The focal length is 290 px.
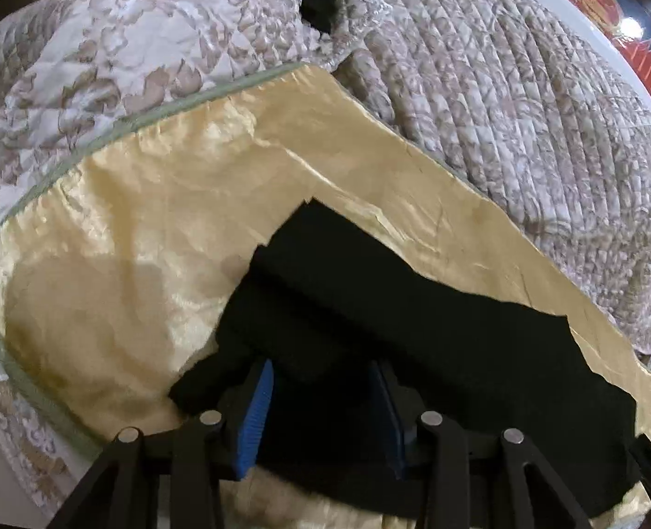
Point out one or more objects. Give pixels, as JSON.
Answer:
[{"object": "floral quilt", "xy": [91, 63]}]

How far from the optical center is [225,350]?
0.354 feet

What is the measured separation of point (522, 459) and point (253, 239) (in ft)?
0.511

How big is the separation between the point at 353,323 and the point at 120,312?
4.18 inches

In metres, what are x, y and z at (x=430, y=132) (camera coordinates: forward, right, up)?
(0.415, 0.173, 0.222)

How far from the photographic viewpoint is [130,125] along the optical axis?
5.60 inches

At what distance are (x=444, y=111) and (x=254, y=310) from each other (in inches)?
17.70

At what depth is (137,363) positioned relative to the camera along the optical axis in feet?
0.291

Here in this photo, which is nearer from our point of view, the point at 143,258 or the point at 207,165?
the point at 143,258

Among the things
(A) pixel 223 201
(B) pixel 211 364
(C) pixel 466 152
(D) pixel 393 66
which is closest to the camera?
(B) pixel 211 364

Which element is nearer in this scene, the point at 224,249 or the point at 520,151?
the point at 224,249

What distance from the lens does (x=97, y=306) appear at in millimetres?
91

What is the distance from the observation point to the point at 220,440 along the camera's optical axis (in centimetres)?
6.4

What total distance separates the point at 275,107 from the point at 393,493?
1.031 ft

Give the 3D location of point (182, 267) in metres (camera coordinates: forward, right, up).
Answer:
(0.125, -0.068, 0.000)

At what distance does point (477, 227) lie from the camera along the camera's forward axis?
1.104ft

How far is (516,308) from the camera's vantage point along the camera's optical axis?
0.213m

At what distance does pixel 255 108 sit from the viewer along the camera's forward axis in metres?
0.231
